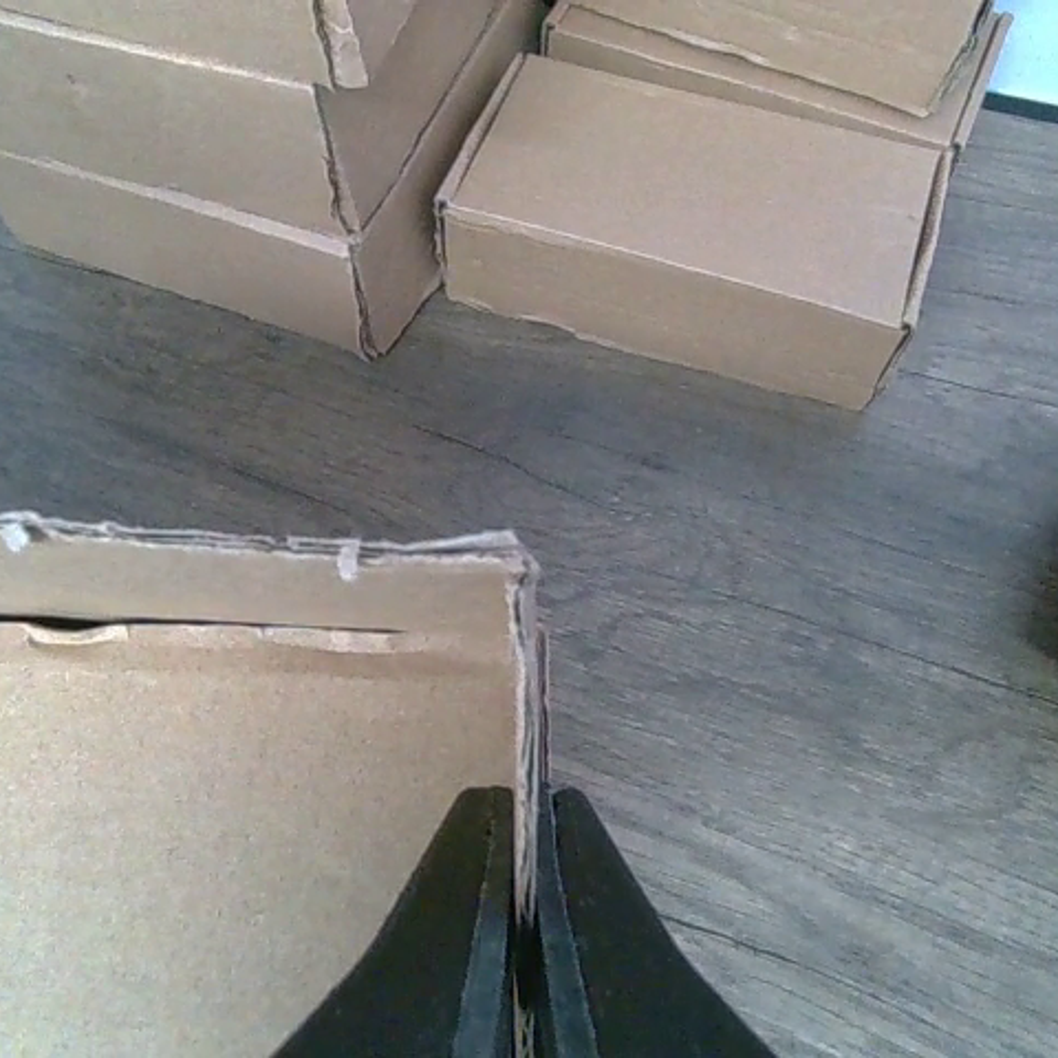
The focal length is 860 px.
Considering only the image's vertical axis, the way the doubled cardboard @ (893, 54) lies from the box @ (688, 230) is up.
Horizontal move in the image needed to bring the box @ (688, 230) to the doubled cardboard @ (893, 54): right.
